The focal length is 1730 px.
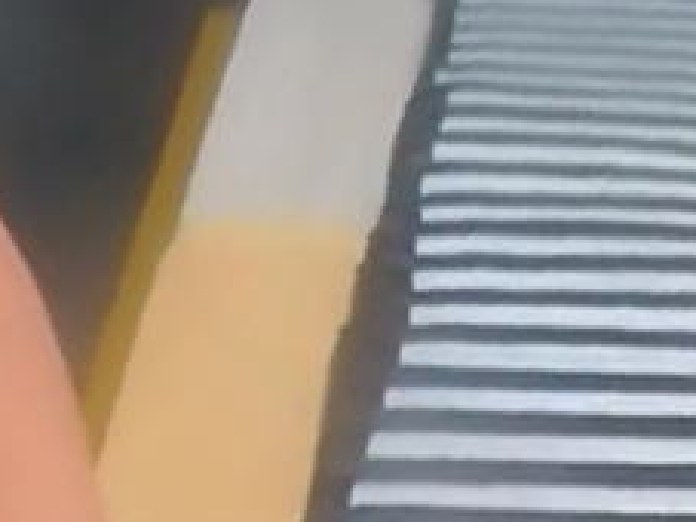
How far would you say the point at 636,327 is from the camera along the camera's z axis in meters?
0.52

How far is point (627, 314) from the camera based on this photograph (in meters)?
0.52

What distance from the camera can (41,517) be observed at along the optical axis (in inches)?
11.56

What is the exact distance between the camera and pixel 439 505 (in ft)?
1.50

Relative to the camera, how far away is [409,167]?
0.61m

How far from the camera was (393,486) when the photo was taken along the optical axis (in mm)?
462
